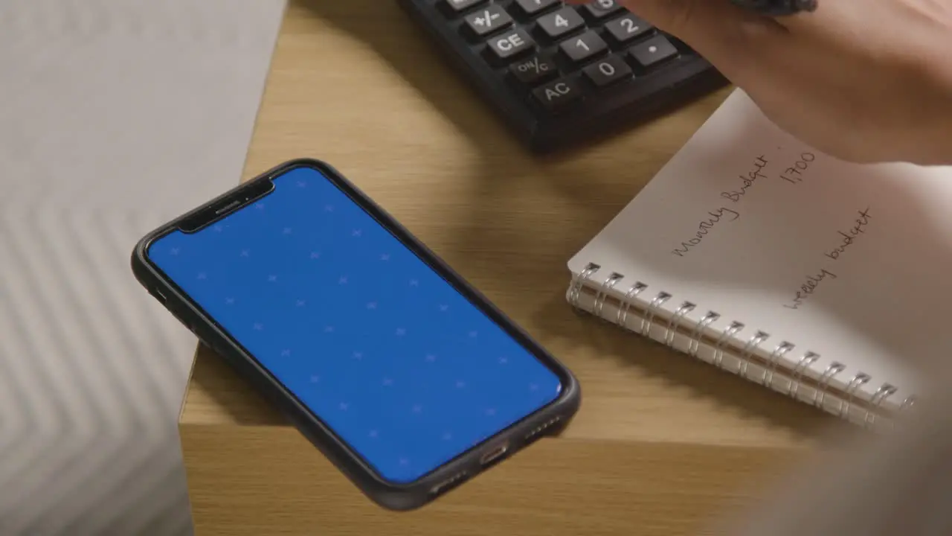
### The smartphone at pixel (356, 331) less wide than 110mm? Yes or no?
Yes.

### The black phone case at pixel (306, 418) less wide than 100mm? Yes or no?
Yes.

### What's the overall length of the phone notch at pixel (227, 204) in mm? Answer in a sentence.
It's about 39mm long.

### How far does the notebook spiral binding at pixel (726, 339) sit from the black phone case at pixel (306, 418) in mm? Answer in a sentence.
My estimate is 151mm.

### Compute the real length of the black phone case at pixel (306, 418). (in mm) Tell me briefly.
Approximately 149mm.

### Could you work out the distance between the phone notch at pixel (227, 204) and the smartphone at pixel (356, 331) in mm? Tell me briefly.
Straight line: 76mm.

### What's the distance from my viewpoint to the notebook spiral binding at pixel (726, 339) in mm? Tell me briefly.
606mm.

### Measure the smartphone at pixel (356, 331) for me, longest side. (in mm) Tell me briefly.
around 146mm

